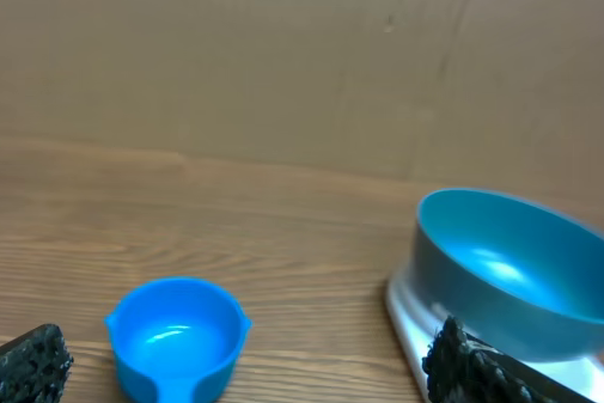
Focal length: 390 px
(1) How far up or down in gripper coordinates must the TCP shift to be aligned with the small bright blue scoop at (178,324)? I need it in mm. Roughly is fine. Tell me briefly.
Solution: Move 137 millimetres down.
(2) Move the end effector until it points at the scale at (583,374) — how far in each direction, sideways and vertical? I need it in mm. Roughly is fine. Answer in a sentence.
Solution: In its own frame, the gripper should go toward the scale by 251 millimetres to the right and 171 millimetres down.
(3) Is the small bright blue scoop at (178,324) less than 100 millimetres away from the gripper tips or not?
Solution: Nope
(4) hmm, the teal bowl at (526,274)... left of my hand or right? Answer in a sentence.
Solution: From the hand's current position, the teal bowl is to the right.
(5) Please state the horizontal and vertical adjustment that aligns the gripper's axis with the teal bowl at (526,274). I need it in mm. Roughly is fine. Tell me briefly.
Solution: It's 252 millimetres to the right and 139 millimetres down.
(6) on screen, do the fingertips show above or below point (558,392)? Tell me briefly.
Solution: The fingertips appear above point (558,392) in the frame.
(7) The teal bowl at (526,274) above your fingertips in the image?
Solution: Yep.
